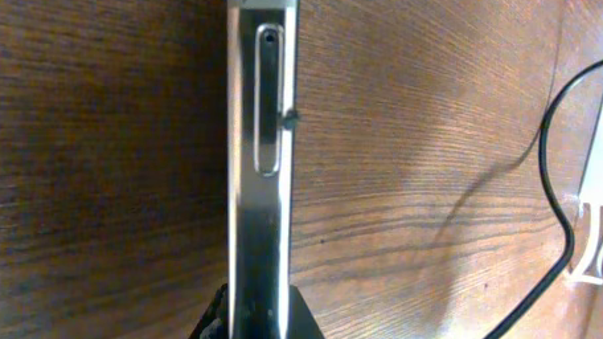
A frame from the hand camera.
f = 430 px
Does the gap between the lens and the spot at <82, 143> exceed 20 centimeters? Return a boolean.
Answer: False
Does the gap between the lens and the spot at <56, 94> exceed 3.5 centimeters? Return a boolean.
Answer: True
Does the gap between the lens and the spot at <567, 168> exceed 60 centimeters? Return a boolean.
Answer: False
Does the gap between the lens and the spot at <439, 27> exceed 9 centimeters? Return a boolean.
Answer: True
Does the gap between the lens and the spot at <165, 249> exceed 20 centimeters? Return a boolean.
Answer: False
